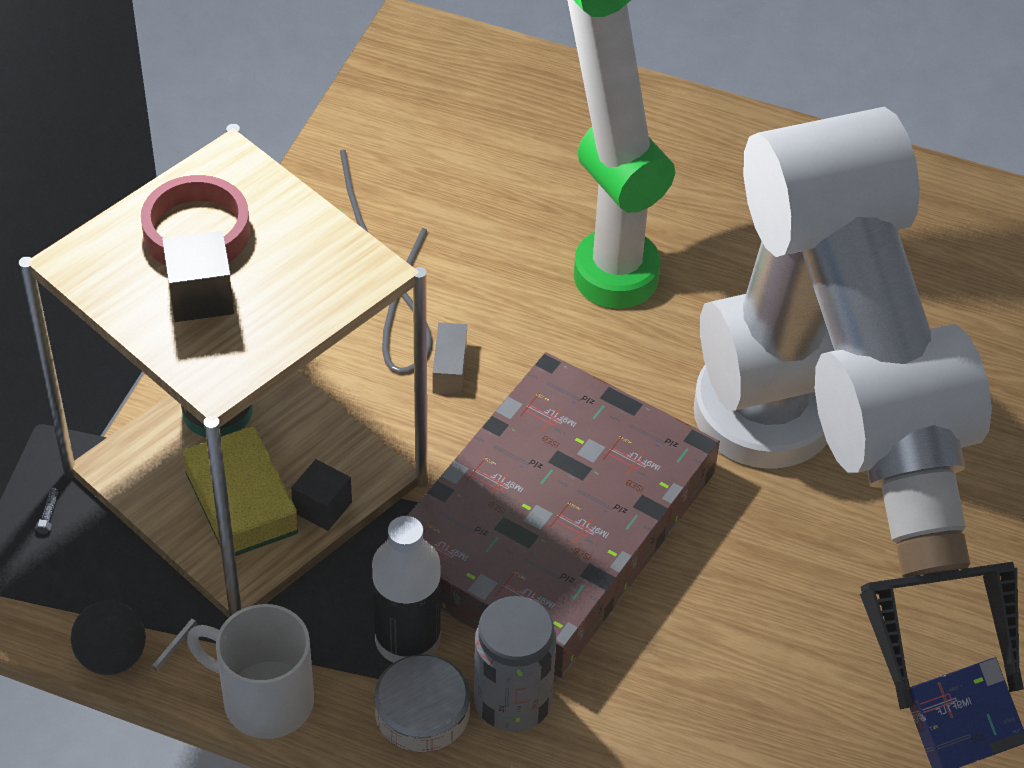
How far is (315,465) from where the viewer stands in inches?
84.62

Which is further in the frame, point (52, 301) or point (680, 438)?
point (52, 301)

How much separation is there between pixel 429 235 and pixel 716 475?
42.5cm

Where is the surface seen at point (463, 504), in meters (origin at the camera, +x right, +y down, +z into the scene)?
(-0.045, 0.113, 2.127)

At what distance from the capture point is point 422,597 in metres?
1.997

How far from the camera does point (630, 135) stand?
7.140 ft

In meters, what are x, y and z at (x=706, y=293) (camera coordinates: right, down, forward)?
(0.203, -0.094, 2.372)

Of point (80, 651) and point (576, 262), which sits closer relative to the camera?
point (80, 651)

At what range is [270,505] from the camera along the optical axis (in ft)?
6.965

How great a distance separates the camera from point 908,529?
1930 mm

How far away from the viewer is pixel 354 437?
7.291 ft

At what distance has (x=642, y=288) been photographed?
2.338 metres

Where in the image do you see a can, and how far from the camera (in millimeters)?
(422, 703), 2011 millimeters

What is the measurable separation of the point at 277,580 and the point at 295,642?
0.329 feet

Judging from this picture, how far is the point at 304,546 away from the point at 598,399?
0.319 m

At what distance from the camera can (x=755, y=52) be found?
3.707 meters

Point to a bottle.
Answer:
[406, 592]

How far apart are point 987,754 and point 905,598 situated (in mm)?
261

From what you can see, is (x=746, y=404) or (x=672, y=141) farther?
(x=672, y=141)
